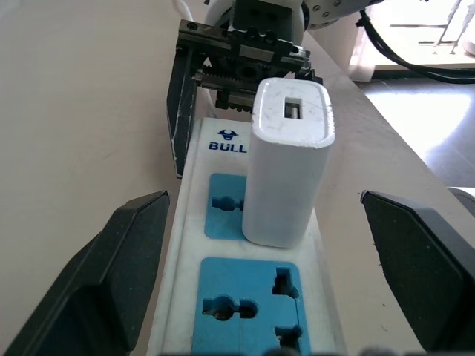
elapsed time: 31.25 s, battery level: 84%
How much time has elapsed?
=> The elapsed time is 31.25 seconds.
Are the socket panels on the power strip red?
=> No, the socket panels are blue.
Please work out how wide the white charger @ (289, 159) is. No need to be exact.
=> 2 centimetres
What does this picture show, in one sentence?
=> It shows a white and blue power strip with a white adapter on it, seen between dark gripper fingers with another robot gripper behind.
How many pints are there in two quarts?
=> Four pints
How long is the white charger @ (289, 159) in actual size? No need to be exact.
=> 6 centimetres
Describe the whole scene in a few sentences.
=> A white power strip with blue socket panels lies on a pale surface, with a white block-shaped plug or adapter standing on it. Another robotic gripper is at the far end of the strip, and two dark gripper fingers reach in from the left and right edges. A dark, shiny floor and a black cable can be seen at the upper right.
